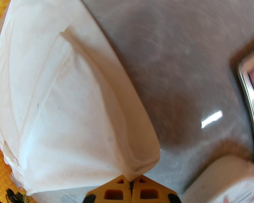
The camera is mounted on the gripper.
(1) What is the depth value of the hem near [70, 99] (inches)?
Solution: 4.4 in
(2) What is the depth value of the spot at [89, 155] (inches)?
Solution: 4.7 in
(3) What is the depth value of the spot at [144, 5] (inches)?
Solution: 3.1 in
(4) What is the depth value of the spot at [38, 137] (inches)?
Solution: 5.9 in
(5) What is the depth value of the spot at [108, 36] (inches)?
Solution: 3.7 in
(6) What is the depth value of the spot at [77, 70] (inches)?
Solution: 3.9 in
